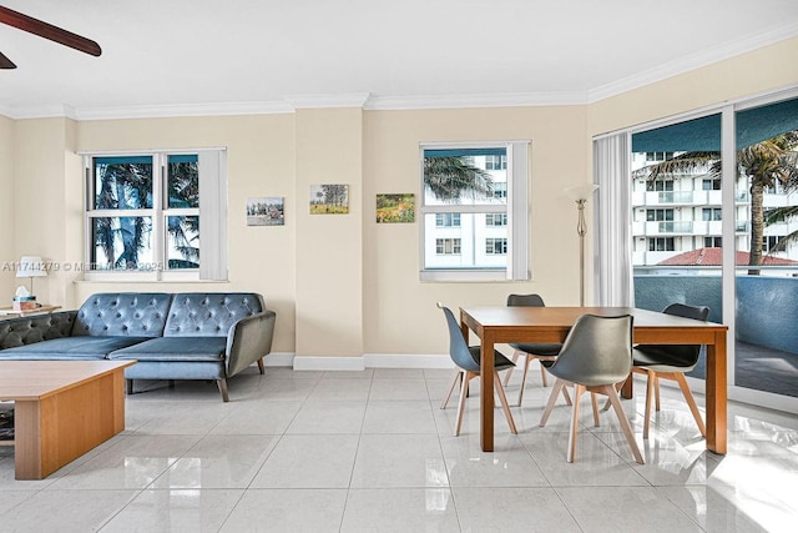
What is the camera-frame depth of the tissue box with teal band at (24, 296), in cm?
448.0
